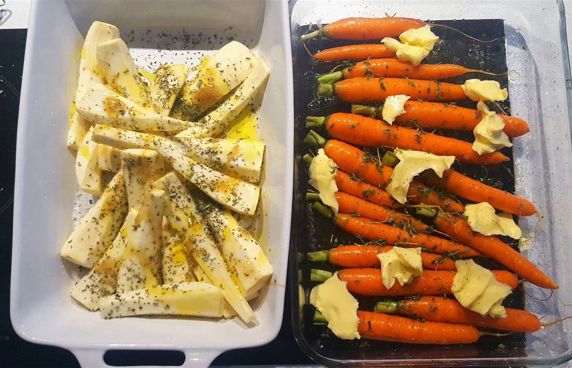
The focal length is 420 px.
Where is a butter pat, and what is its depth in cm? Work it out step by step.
Pixel: (337, 307)
Edges: (324, 282), (353, 339)
Size in pixels = sqrt((353 - 324)^2 + (339 - 282)^2) = 64 px
Actual size: about 5.1 cm
Depth = focal length * actual size / size in pixels = 420 * 5.1 / 64 = 33.5 cm
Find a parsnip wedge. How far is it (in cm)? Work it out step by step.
Pixel: (188, 168)
Edges: (97, 125), (257, 203)
Size in pixels = sqrt((257 - 97)^2 + (203 - 125)^2) = 178 px
Actual size: about 13.7 cm
Depth = focal length * actual size / size in pixels = 420 * 13.7 / 178 = 32.3 cm
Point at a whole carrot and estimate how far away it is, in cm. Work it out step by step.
Pixel: (402, 138)
Edges: (324, 121), (507, 159)
Size in pixels = sqrt((507 - 324)^2 + (159 - 121)^2) = 187 px
Actual size: about 16.3 cm
Depth = focal length * actual size / size in pixels = 420 * 16.3 / 187 = 36.6 cm
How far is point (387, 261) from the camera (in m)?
0.338
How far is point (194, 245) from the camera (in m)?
0.323
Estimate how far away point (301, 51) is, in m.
0.391
